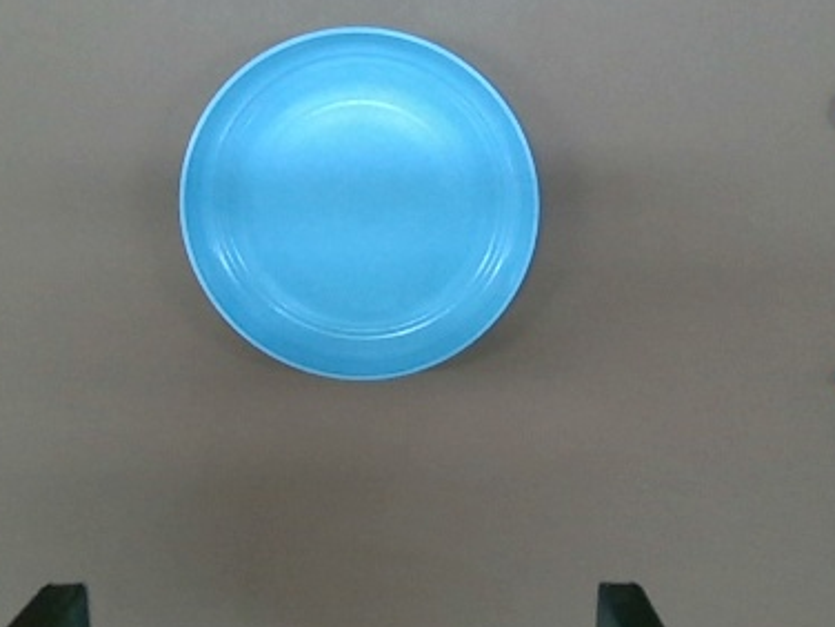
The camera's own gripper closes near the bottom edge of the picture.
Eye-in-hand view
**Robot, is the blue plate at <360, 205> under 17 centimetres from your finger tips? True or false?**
False

